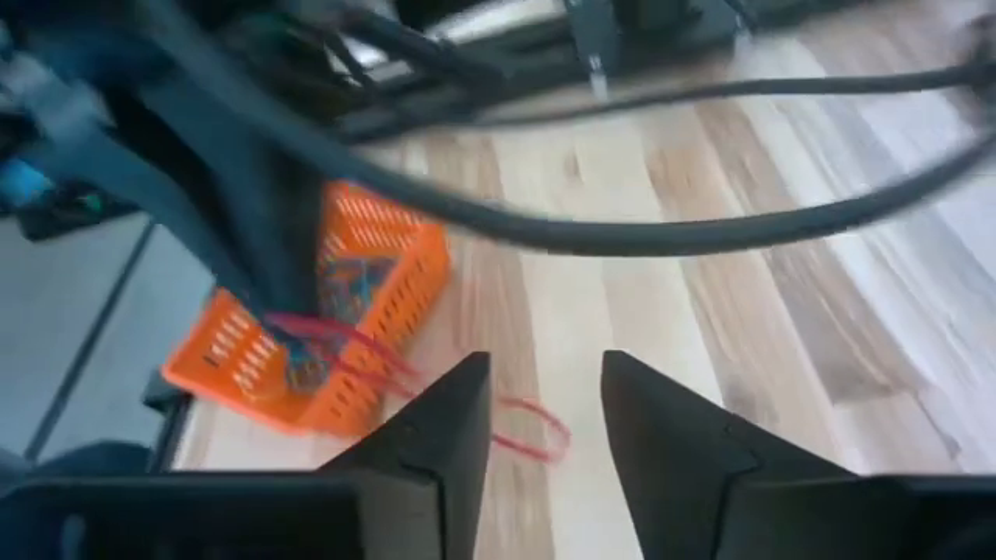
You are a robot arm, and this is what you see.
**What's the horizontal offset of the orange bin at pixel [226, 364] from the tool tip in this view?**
left by 6.9 in

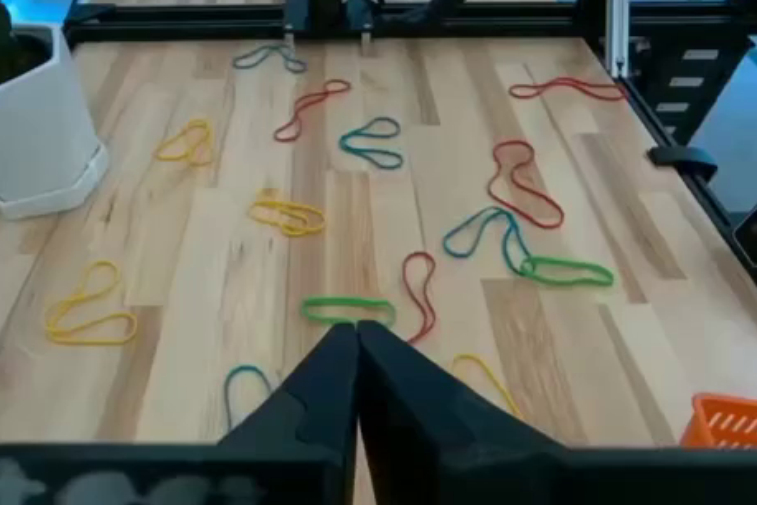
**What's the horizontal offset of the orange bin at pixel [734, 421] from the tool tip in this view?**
right by 9.6 in

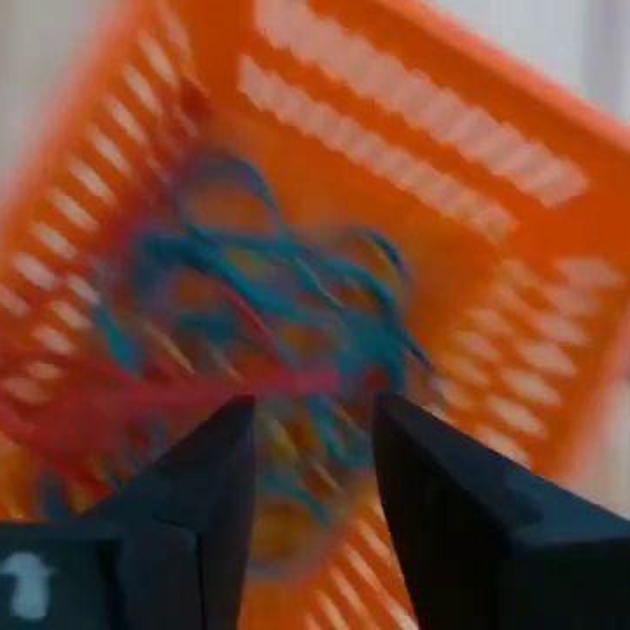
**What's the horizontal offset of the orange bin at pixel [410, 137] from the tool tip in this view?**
right by 0.9 in

